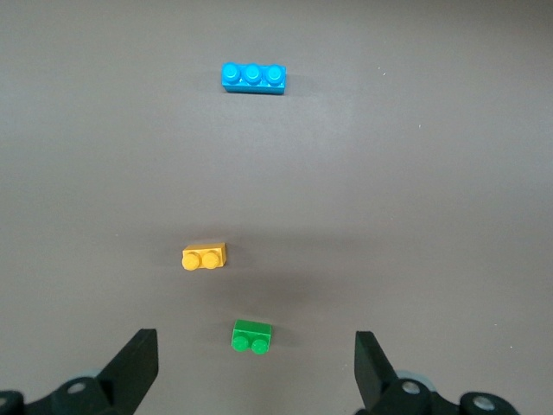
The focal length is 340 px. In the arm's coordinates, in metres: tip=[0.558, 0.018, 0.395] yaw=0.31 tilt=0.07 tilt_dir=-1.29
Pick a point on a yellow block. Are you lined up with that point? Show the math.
Yellow block: at (210, 255)
Going straight down, the gripper lands at: (273, 209)
Gap right in the image ~ -0.100 m
Gap up in the image ~ -0.063 m
Image right, in the arm's axes = (cos(yaw), sin(yaw)) = (cos(0.31), sin(0.31)) = (0.952, 0.305)
Image up, in the arm's axes = (-sin(yaw), cos(yaw)) = (-0.305, 0.952)
Move = gap right * image right + gap up * image up = -0.100 * (0.952, 0.305) + (-0.063) * (-0.305, 0.952) = (-0.076, -0.090) m
Target = tip + move = (0.558, 0.018) + (-0.076, -0.090) = (0.482, -0.072) m
Length of the move = sqrt((-0.076)**2 + (-0.090)**2) = 0.118 m
Lined up (within 0.02 m)? 0.118 >= 0.02, so no
